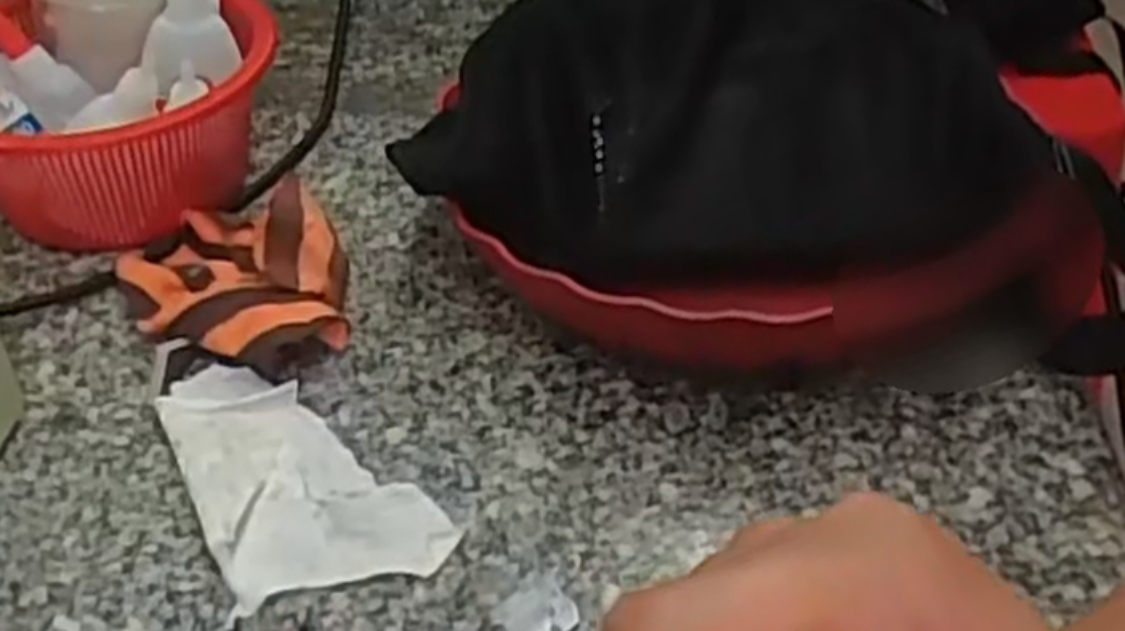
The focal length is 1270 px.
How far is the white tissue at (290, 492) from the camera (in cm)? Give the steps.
Endpoints: (218, 364), (303, 590)
Real size ≈ 8.4 cm
Size in pixels = √((303 - 218)² + (590 - 364)²) = 241 px
Depth = focal length × real size / size in pixels = 1270 × 8.4 / 241 = 44.3 cm
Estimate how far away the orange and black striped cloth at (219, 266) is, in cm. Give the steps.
Endpoints: (134, 325), (345, 251)
Real size ≈ 8.9 cm
Size in pixels = √((345 - 134)² + (325 - 251)²) = 224 px
Depth = focal length × real size / size in pixels = 1270 × 8.9 / 224 = 50.5 cm
